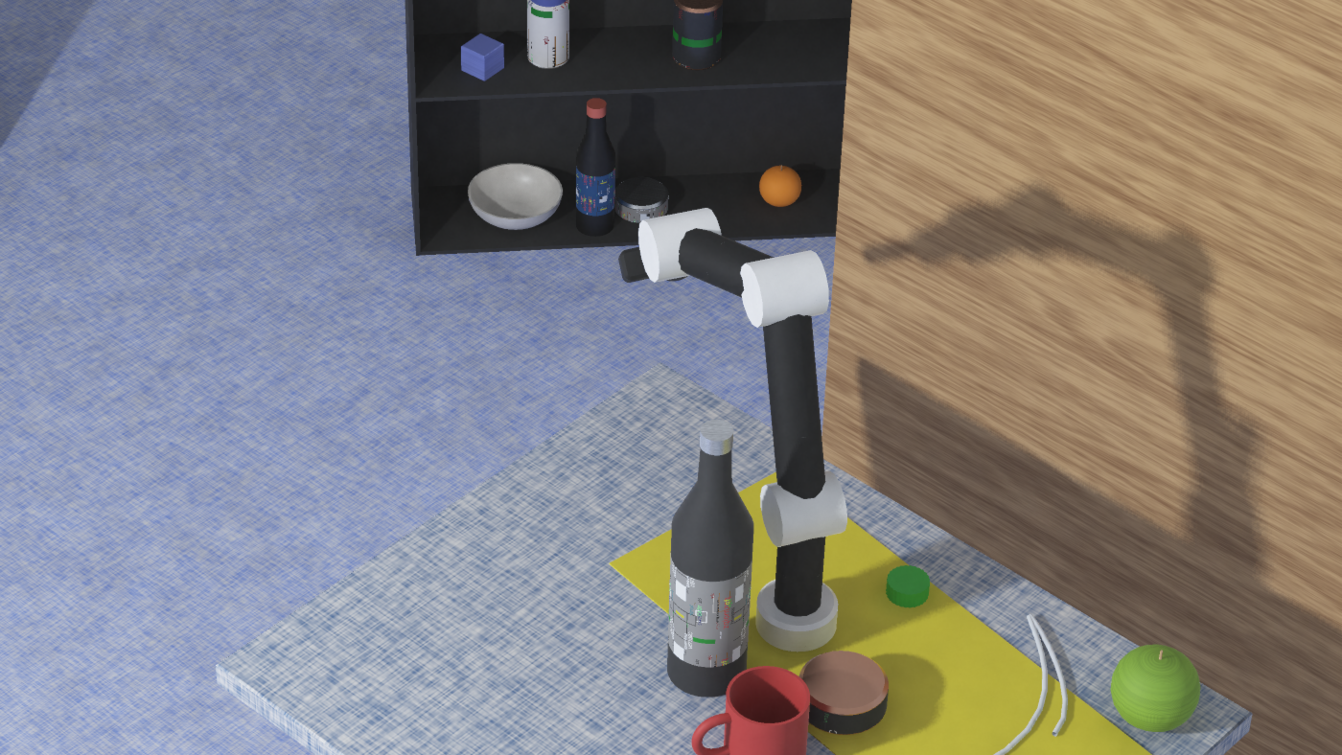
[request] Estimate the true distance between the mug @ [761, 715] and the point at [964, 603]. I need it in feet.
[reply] approximately 0.9ft
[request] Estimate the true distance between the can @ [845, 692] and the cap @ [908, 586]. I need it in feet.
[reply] approximately 0.6ft
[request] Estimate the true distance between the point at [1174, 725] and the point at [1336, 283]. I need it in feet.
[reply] approximately 1.6ft
